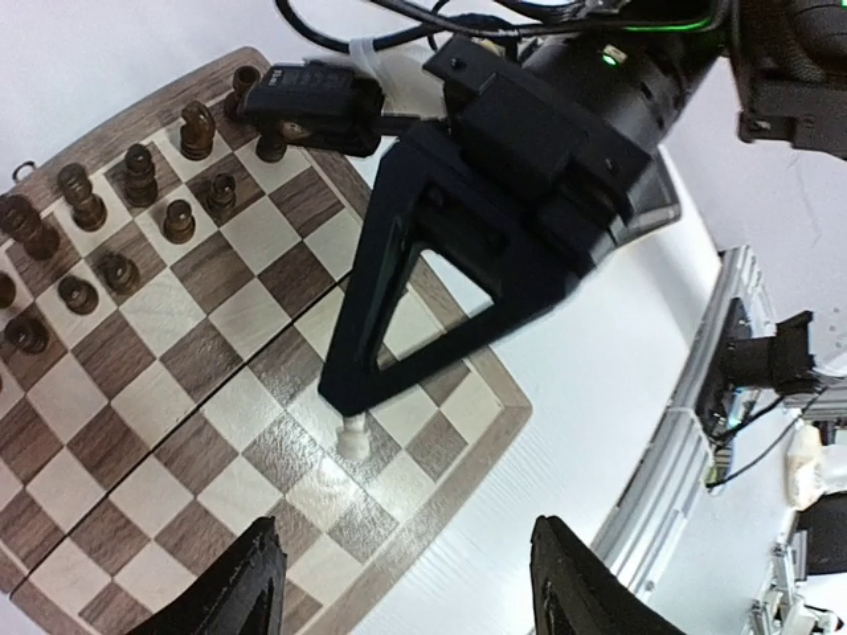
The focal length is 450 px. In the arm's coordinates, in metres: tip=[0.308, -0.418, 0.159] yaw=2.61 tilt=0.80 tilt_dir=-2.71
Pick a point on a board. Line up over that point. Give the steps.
Board: pixel (168, 422)
Spot straight below the gripper: (278, 464)
Gap right in the image ≈ -0.053 m
Gap up in the image ≈ 0.019 m
Image right, in the arm's axes = (cos(yaw), sin(yaw)) = (cos(2.61), sin(2.61)) = (-0.862, 0.507)
Image up, in the arm's axes = (-sin(yaw), cos(yaw)) = (-0.507, -0.862)
Move = gap right × image right + gap up × image up = -0.053 × (-0.862, 0.507) + 0.019 × (-0.507, -0.862) = (0.036, -0.043) m
Target = tip + move = (0.308, -0.418) + (0.036, -0.043) = (0.344, -0.461) m
Distance to move = √(0.036² + (-0.043)²) = 0.056 m
Already lined up (within 0.02 m)? 0.056 ≥ 0.02, so no
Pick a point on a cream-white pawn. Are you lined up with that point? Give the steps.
Cream-white pawn: pixel (354, 439)
Spot straight below the gripper: (278, 464)
Gap right in the image ≈ 0.037 m
Gap up in the image ≈ 0.012 m
Image right, in the arm's axes = (cos(yaw), sin(yaw)) = (cos(2.61), sin(2.61)) = (-0.862, 0.507)
Image up, in the arm's axes = (-sin(yaw), cos(yaw)) = (-0.507, -0.862)
Move = gap right × image right + gap up × image up = 0.037 × (-0.862, 0.507) + 0.012 × (-0.507, -0.862) = (-0.038, 0.008) m
Target = tip + move = (0.308, -0.418) + (-0.038, 0.008) = (0.270, -0.410) m
Distance to move = √((-0.038)² + 0.008²) = 0.039 m
Lined up (within 0.02 m)? 0.039 ≥ 0.02, so no
